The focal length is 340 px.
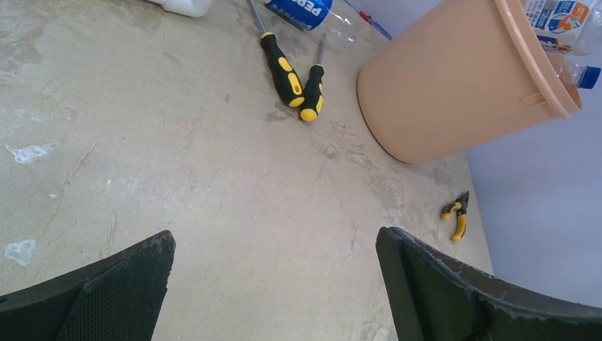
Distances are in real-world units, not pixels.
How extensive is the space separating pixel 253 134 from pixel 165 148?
0.107m

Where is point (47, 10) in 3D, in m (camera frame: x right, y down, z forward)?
(-0.213, -0.134, 0.285)

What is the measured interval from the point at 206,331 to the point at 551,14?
52.7 cm

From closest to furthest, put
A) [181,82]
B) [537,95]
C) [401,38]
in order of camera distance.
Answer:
[181,82] < [537,95] < [401,38]

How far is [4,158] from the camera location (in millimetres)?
232

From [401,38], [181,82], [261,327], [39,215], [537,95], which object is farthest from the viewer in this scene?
[401,38]

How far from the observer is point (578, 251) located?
0.644 m

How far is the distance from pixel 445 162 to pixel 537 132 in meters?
0.239

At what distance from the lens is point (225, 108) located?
375 millimetres

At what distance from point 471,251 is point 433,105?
348mm

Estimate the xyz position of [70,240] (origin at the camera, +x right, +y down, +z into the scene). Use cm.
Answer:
(-16.6, 5.0, 24.1)

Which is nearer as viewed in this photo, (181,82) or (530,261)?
(181,82)

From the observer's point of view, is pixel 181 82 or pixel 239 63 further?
pixel 239 63

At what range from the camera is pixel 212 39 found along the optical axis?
1.307 feet

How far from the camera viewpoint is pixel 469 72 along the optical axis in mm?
421

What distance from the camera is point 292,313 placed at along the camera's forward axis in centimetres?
34.3

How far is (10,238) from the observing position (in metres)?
0.220

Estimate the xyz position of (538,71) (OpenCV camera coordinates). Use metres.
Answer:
(0.263, -0.109, 0.378)

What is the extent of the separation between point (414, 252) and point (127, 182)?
0.249 meters

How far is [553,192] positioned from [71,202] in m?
0.829

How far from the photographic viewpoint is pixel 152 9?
0.356m

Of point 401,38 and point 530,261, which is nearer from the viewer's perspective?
point 401,38

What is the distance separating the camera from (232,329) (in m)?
0.297
